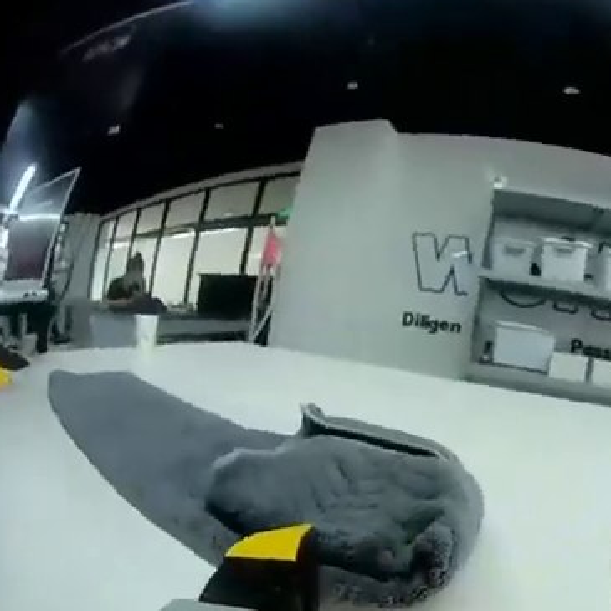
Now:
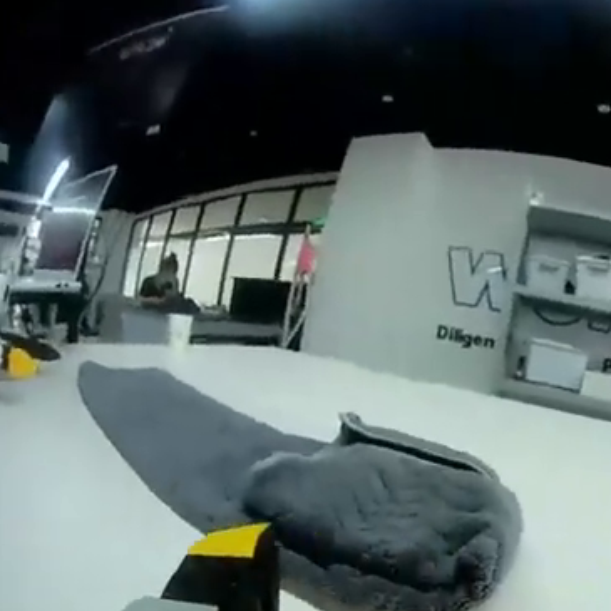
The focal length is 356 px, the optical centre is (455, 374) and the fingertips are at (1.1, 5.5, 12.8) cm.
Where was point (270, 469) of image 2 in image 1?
[231, 466]
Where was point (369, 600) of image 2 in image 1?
[330, 591]
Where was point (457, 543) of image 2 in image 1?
[415, 531]
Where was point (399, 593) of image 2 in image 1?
[358, 583]
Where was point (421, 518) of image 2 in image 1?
[380, 508]
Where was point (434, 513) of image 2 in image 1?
[393, 501]
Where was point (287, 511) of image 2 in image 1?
[247, 507]
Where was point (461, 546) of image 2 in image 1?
[418, 534]
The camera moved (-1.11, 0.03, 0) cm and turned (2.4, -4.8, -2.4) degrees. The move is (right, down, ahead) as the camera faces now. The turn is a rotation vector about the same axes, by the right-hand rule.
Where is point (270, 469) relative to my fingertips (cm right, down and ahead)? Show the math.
In image 1: (231, 466)
Lens distortion: too large to triangulate
Estimated depth ≈ 18.4 cm
Right of the camera ≈ -10.9 cm
Down from the camera ≈ 5.6 cm
From the fingertips = (right, down, depth) − fingertips = (-10.9, 5.6, 18.4) − (1.1, 5.5, 12.8) = (-12.0, 0.1, 5.6) cm
If I closed now, would that point be between the fingertips? no
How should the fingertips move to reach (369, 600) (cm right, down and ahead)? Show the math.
In image 1: (330, 591)
Lens distortion: too large to triangulate
Estimated depth ≈ 13.9 cm
Right of the camera ≈ -4.0 cm
Down from the camera ≈ 10.6 cm
From the fingertips = (right, down, depth) − fingertips = (-4.0, 10.6, 13.9) − (1.1, 5.5, 12.8) = (-5.1, 5.1, 1.1) cm
If I closed now, would that point be between the fingertips? no
